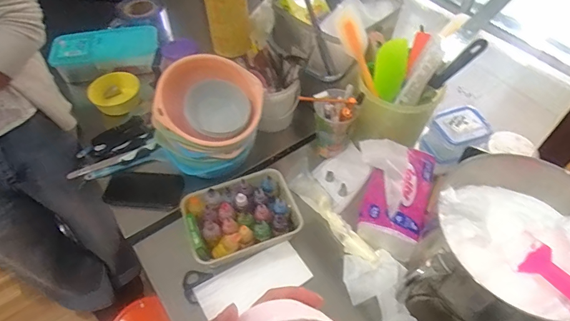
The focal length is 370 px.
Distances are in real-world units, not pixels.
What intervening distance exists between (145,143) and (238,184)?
263 millimetres

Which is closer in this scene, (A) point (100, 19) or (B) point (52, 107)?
(B) point (52, 107)

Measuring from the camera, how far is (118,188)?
0.776 meters

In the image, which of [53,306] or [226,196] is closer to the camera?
[226,196]

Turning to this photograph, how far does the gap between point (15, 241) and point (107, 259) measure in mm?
347

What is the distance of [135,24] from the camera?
1020 mm

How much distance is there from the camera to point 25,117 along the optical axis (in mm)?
695

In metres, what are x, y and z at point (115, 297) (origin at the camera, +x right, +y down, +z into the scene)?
(-0.592, 0.478, 1.303)

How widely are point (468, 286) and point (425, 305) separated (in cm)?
21.6

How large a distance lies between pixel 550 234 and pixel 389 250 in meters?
0.246

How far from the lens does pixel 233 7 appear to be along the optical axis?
0.927 m

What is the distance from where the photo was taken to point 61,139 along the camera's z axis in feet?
2.607

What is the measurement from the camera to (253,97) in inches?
28.05

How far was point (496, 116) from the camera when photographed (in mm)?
1965

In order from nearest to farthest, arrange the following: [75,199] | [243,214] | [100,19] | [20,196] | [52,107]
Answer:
1. [243,214]
2. [52,107]
3. [20,196]
4. [75,199]
5. [100,19]

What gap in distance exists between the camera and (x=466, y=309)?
55.3 cm

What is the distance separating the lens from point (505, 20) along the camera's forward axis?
222.8 cm

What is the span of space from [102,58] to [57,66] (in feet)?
0.360

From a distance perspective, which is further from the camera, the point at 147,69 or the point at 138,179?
the point at 147,69

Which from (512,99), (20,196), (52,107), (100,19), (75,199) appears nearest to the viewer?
(52,107)

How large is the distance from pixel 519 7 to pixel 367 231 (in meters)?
2.201

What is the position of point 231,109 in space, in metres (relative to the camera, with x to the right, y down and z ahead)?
(-0.105, -0.100, 0.730)

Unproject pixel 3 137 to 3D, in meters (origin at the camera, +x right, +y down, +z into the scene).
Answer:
(-0.522, -0.042, 0.690)
